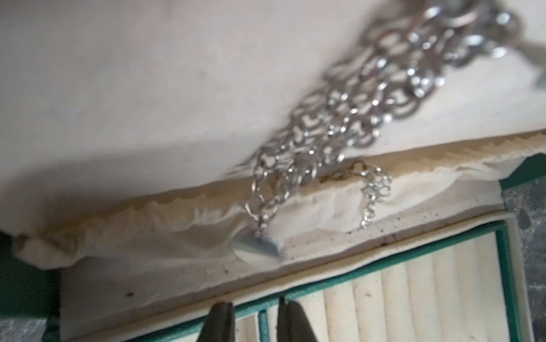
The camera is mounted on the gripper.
**Question:** Tell me the distance from the camera to point (418, 260).
**Answer:** About 175 millimeters

**Question:** How far is point (465, 8) from me, looking through this camera?
**Answer:** About 58 millimeters

**Question:** Give the depth of point (275, 121) relative to the camera.
**Answer:** About 76 millimeters

**Question:** how far between point (465, 8) and point (24, 329)
**Answer:** About 199 millimeters

**Question:** Could you work out the distance between point (470, 55) and point (275, 121)?
**Answer:** About 43 millimeters

